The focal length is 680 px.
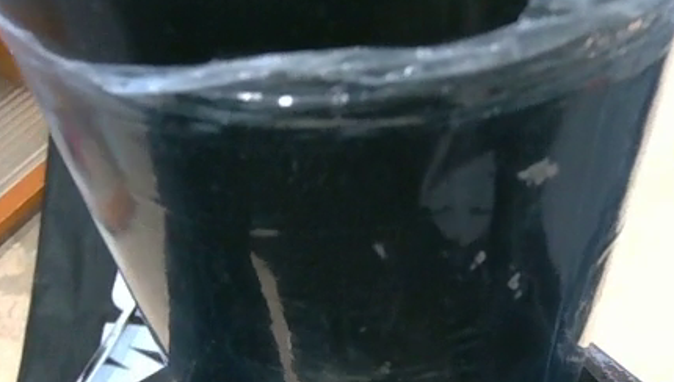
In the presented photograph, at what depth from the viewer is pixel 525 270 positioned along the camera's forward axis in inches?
2.66

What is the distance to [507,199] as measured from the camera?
0.06 metres

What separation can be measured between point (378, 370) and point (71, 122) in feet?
0.13

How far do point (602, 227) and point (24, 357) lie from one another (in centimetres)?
45.8

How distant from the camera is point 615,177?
0.07 metres

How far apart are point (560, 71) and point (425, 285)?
2.4cm

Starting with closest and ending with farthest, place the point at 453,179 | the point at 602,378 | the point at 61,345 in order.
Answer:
1. the point at 453,179
2. the point at 602,378
3. the point at 61,345

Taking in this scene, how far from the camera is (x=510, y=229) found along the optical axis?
0.207 ft

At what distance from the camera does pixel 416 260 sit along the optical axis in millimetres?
63

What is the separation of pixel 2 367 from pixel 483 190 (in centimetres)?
47.6

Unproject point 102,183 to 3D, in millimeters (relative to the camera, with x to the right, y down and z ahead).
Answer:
(-22, -1, 70)

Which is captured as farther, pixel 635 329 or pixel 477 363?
pixel 635 329

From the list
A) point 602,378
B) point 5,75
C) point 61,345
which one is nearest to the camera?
point 602,378

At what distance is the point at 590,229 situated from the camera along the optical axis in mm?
70

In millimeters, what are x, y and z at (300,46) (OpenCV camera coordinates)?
(-2, -11, 52)

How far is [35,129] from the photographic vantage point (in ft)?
1.96

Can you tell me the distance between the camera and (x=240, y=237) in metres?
0.06

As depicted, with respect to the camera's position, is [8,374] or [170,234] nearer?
[170,234]

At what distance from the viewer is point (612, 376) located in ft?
0.36

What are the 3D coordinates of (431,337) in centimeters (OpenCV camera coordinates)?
(1.0, 1.5, 7.0)

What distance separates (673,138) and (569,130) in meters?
0.51

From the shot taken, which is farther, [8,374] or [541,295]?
[8,374]
